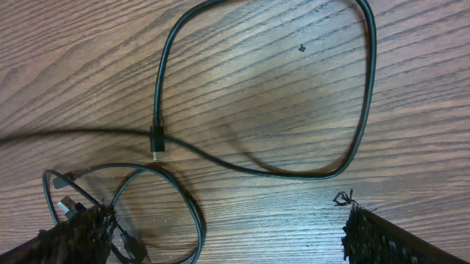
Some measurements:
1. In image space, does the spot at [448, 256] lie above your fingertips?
no
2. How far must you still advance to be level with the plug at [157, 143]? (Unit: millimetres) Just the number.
116
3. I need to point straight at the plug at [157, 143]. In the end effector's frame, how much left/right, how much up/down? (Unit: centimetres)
6.8 to the left, 2.7 down
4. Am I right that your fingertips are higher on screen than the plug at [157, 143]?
no
